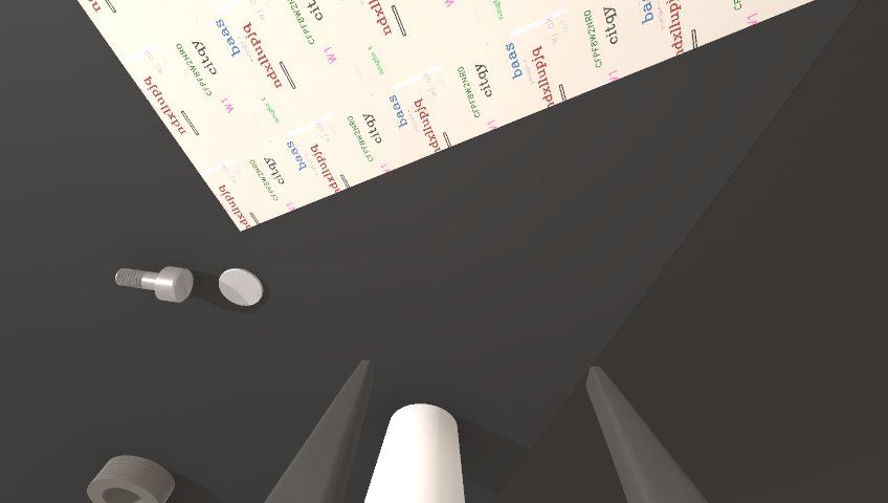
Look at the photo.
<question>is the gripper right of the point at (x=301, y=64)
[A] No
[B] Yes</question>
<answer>B</answer>
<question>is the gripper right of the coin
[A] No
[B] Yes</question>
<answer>B</answer>
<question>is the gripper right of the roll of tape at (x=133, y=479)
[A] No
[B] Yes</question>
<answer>B</answer>
